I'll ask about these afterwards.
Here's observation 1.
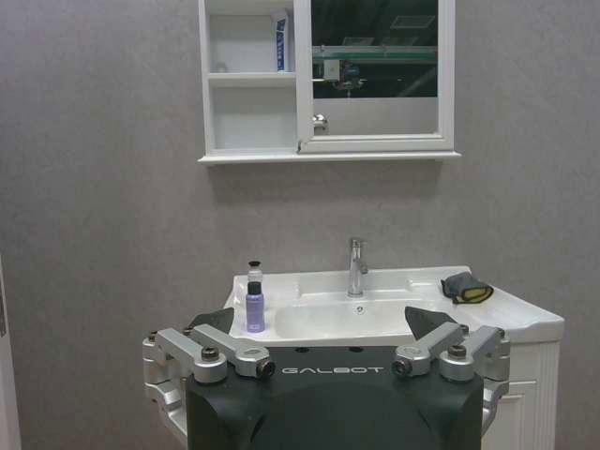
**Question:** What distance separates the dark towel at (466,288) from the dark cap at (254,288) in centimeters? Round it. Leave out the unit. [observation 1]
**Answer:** 64

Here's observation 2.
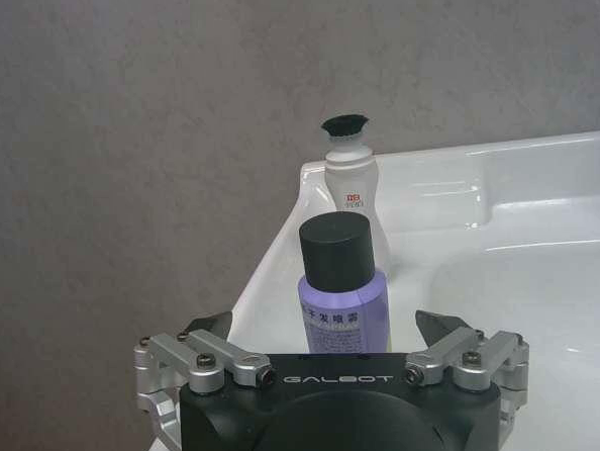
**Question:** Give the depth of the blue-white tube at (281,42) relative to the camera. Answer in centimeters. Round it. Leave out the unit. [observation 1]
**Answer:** 113

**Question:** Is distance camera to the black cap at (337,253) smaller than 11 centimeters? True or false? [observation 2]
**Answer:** False.

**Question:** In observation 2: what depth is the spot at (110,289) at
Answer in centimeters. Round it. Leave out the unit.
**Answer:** 69

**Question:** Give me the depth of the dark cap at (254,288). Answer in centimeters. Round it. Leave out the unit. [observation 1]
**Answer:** 88

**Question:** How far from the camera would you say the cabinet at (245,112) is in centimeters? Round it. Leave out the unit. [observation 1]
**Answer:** 117

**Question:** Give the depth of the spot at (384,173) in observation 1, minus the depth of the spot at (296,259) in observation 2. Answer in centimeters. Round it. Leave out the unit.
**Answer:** 86

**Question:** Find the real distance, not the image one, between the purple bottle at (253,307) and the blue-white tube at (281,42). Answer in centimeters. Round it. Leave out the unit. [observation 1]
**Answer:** 81

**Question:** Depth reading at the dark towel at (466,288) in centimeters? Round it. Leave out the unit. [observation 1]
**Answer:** 108

